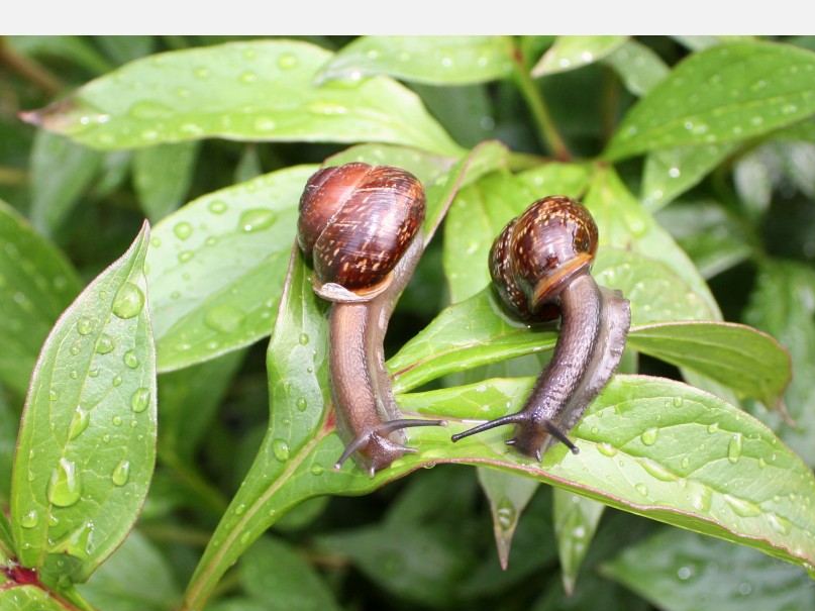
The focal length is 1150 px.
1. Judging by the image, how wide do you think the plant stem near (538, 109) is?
0.003m.
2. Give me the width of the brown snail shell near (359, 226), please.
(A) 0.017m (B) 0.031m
(A) 0.017m
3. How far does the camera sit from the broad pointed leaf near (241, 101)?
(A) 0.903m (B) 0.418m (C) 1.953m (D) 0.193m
(D) 0.193m
